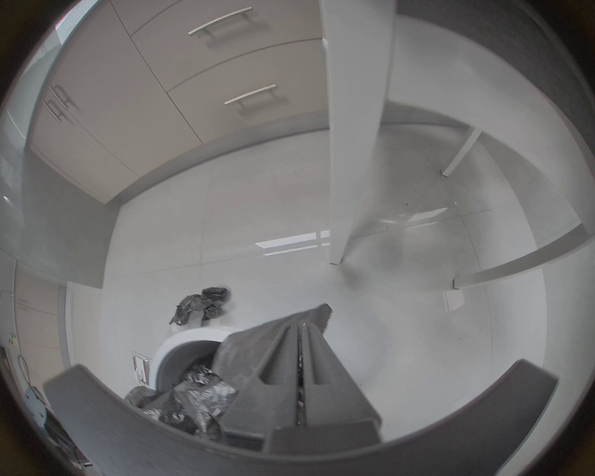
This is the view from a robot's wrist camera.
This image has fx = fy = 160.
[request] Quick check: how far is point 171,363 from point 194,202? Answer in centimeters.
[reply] around 53.8 centimeters
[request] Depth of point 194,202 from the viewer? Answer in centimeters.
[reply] around 52.5 centimeters
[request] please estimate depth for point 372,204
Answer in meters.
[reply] around 0.410 meters
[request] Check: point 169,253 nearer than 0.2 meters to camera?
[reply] no
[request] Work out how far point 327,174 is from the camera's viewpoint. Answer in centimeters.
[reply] around 46.6 centimeters
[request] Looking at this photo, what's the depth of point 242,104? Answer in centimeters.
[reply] around 37.6 centimeters
